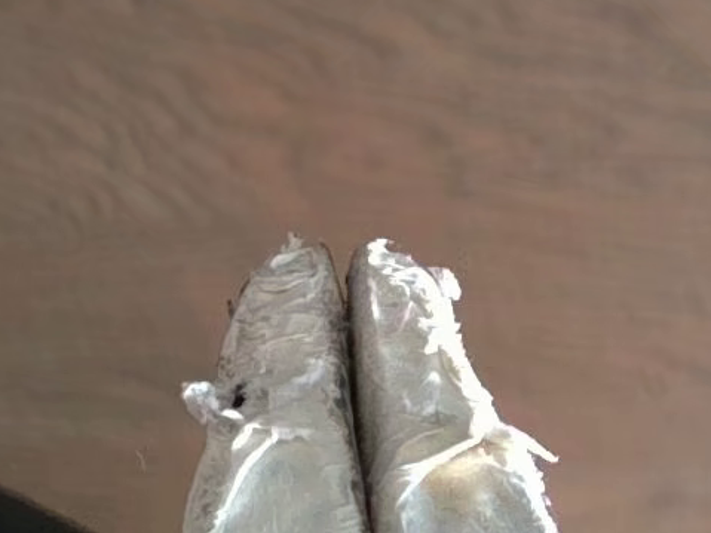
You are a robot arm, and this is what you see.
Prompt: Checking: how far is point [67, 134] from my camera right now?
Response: 53.3 cm or so.

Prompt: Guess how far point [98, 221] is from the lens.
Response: Point [98, 221] sits about 54.5 cm away.

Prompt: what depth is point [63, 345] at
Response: Estimated at 56.0 cm.

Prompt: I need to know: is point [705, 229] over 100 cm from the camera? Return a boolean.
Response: False

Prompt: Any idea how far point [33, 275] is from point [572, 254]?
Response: That's roughly 31.9 cm.

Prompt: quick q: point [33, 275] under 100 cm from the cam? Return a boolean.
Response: True

